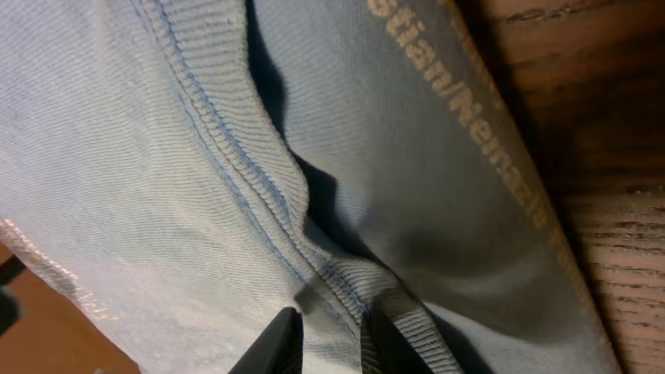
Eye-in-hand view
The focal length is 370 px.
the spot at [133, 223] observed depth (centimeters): 11.6
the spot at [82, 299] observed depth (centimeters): 16.9
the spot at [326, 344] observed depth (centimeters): 11.3
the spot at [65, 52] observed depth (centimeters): 8.5
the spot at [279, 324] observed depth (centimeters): 8.1
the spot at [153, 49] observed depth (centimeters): 7.2
